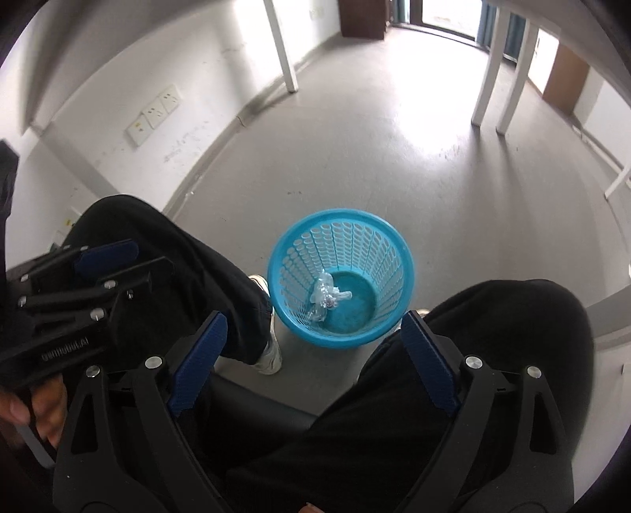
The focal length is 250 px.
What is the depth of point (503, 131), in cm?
86.1
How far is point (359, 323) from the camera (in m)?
0.647
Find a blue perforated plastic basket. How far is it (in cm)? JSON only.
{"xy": [366, 257], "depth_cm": 60.8}
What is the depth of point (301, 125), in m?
1.012
